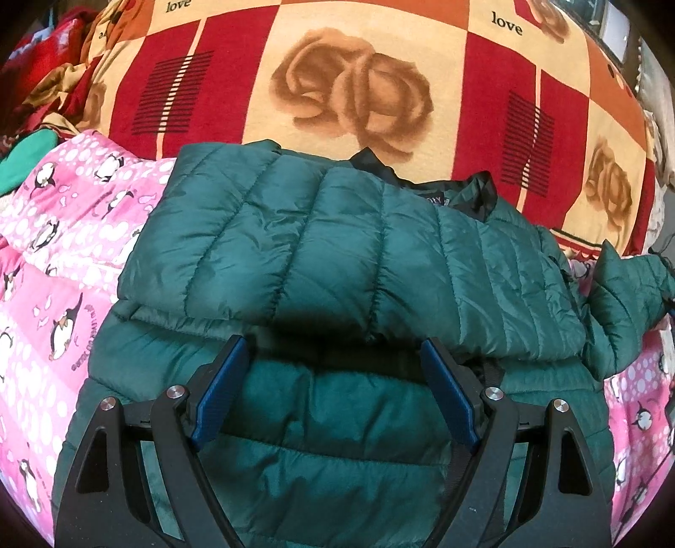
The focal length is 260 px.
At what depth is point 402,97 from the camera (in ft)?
0.827

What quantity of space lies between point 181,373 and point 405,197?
0.208 meters

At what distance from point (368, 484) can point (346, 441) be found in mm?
25

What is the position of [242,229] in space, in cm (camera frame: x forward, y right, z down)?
(14.3, -5.3, -2.8)

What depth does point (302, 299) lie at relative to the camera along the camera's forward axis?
12.1cm

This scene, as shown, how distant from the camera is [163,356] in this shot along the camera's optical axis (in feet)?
0.349

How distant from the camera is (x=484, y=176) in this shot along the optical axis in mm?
268

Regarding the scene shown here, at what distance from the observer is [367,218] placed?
0.177 metres

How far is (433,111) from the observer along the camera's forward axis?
0.841ft

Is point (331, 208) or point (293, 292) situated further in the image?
point (331, 208)

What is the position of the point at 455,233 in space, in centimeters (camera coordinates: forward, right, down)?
(19.6, 10.0, -3.5)

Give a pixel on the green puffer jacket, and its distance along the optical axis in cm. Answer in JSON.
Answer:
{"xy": [338, 261], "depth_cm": 14.1}

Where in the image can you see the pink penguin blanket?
(63, 261)

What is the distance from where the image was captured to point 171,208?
0.138 meters

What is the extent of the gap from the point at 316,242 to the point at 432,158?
0.222 metres

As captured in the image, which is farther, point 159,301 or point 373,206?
point 373,206

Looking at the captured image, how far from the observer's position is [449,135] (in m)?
0.267

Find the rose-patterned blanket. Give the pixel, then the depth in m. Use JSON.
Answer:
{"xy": [350, 93], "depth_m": 0.254}

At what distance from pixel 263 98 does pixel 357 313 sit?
29.1cm

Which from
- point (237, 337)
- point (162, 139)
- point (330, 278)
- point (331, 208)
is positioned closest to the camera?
point (237, 337)
